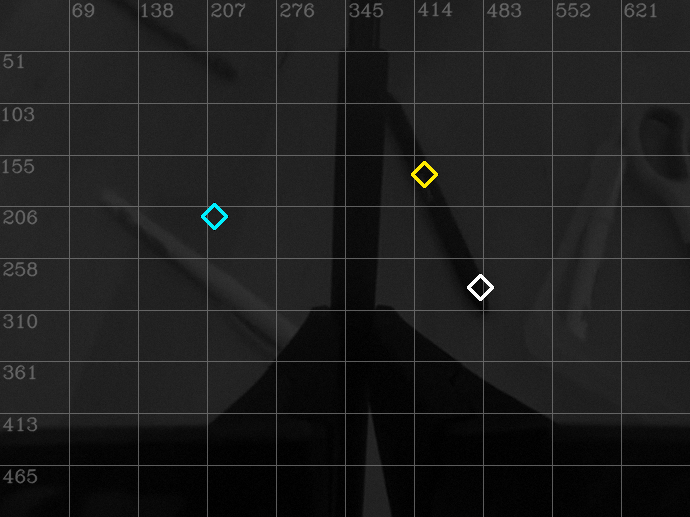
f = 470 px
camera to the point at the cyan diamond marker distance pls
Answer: Approx. 23.1 cm
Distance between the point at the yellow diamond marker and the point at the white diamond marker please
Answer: Approx. 7.0 cm
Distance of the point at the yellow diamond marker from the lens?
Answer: Approx. 25.5 cm
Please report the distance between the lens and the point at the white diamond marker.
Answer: Approx. 22.5 cm
